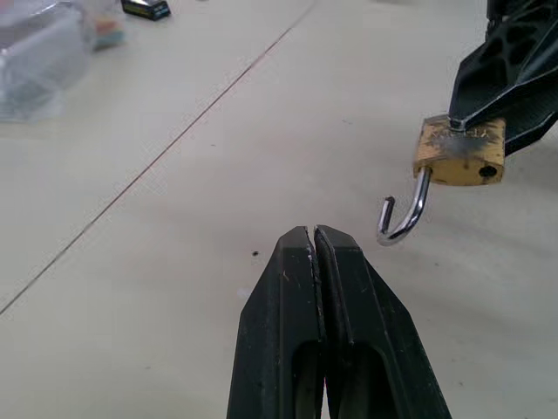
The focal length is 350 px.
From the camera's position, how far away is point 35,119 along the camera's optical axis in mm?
242

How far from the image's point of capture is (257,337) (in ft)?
0.202

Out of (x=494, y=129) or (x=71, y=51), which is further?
(x=71, y=51)

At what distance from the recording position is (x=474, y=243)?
20.0 centimetres

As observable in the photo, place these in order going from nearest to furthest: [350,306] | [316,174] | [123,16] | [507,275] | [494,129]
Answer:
[350,306] → [494,129] → [507,275] → [316,174] → [123,16]

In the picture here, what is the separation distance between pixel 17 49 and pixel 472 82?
0.843 feet

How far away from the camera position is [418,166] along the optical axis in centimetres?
10.8

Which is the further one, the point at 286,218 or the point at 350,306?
the point at 286,218

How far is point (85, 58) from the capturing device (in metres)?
0.280

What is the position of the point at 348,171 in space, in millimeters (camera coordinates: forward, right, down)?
(233, 47, -27)

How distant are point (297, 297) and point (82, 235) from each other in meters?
0.162

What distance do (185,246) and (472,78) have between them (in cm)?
14.8

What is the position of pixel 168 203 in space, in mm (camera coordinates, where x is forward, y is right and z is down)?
(204, -65, -4)

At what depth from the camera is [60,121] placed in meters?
0.243

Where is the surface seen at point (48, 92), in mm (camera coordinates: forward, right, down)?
(248, -169, -86)

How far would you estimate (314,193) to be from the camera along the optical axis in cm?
21.7

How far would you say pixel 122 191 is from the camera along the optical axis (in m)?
0.206

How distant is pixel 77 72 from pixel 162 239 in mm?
183

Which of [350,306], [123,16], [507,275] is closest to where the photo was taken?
[350,306]

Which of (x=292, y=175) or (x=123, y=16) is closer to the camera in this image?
(x=292, y=175)

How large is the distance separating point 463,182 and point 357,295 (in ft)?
0.206

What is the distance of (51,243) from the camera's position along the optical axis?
0.179m
